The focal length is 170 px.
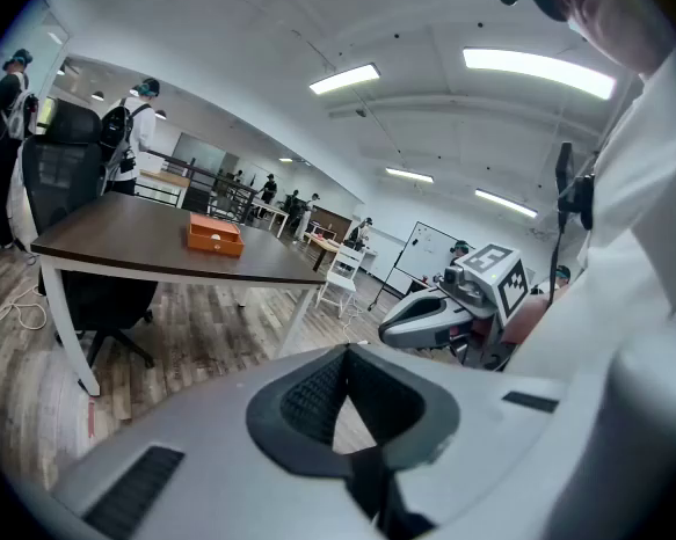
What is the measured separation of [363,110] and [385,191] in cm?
314.3

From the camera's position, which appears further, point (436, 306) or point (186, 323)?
point (186, 323)

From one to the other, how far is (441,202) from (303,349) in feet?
16.118

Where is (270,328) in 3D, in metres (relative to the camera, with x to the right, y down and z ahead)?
(-0.622, 0.547, 1.543)

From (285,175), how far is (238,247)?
232.37 inches

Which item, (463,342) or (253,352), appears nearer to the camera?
(463,342)

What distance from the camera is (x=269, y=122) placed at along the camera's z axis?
277.9cm

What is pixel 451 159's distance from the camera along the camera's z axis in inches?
116.61

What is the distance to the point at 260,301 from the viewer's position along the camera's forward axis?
182.8 cm

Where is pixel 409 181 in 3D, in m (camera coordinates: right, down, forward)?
(2.123, -2.610, 4.591)

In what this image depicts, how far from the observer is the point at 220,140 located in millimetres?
4126

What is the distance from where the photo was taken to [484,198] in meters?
3.364

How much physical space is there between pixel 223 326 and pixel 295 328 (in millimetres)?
687

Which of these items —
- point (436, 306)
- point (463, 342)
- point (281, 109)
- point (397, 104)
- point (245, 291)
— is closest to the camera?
point (463, 342)

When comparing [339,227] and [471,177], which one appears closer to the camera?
[471,177]

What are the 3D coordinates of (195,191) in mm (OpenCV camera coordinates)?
(-2822, -1505, 2721)

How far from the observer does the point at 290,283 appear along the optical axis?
33.10 inches

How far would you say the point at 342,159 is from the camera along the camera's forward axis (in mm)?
4354

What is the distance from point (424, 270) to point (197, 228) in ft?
9.991

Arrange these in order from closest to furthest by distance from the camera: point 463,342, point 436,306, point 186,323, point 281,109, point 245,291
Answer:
1. point 463,342
2. point 436,306
3. point 186,323
4. point 245,291
5. point 281,109

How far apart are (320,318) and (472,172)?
4228 mm

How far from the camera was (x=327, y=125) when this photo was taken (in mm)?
3557

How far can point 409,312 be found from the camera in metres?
0.226
